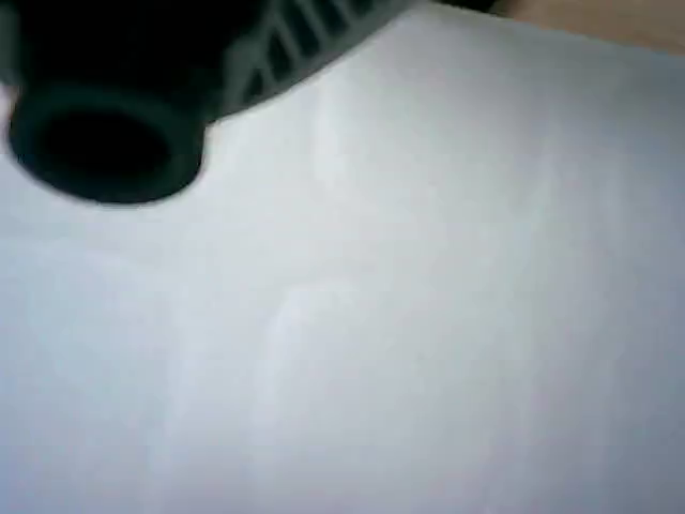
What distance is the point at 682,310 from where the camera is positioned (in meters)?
0.242

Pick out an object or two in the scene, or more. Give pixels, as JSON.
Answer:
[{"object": "black sleeve", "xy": [108, 140]}]

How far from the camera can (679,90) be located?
211 millimetres

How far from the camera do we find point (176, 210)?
0.733 ft
